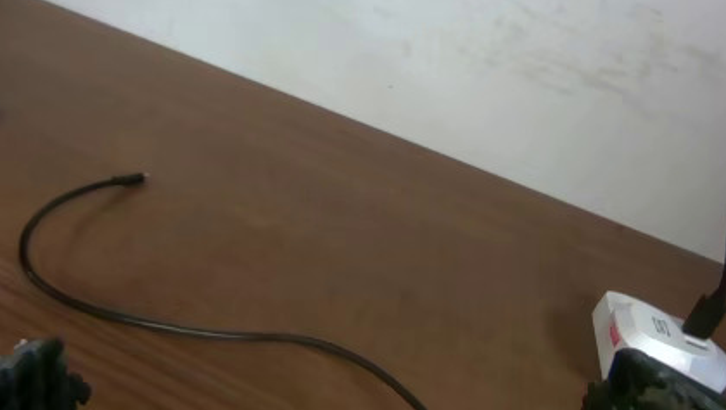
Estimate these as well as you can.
Tell me the distance from the viewpoint to point (325, 38).
Options: 60.7 centimetres | 180.9 centimetres | 125.7 centimetres | 87.4 centimetres
60.7 centimetres
How far is point (725, 137) away from point (305, 6)?
Options: 31.9 centimetres | 45.0 centimetres | 63.4 centimetres | 89.3 centimetres
45.0 centimetres
Check whether the distance from the camera to point (529, 286) exceeds 100 centimetres.
Options: Yes | No
No
Is it more than 40 centimetres from the camera to point (305, 6)?
Options: Yes | No
Yes
How far apart are point (294, 147) and point (529, 286) in real space, point to point?
Options: 24.6 centimetres | 98.7 centimetres | 49.3 centimetres
24.6 centimetres
